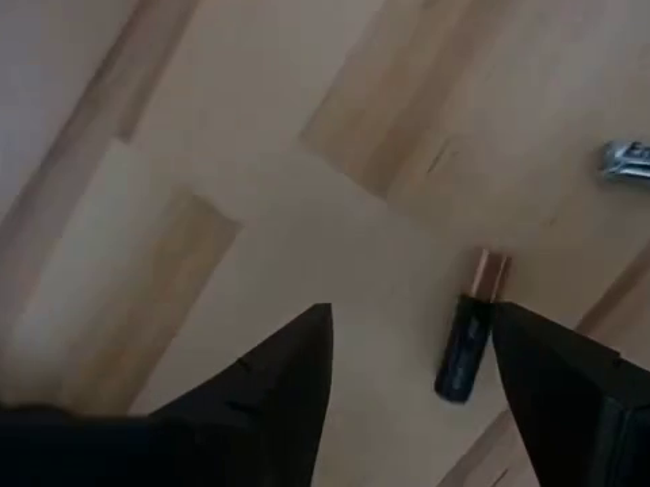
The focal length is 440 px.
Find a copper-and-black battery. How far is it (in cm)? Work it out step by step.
Pixel: (471, 318)
Endpoints: (450, 401), (492, 251)
Size in the image = sqrt((492 - 450)^2 + (401 - 251)^2) = 156 px
Real size ≈ 4.5 cm
Depth = focal length * real size / size in the image = 440 * 4.5 / 156 = 12.7 cm
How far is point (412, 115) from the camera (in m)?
0.12
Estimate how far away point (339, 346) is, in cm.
12.9
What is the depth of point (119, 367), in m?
0.14
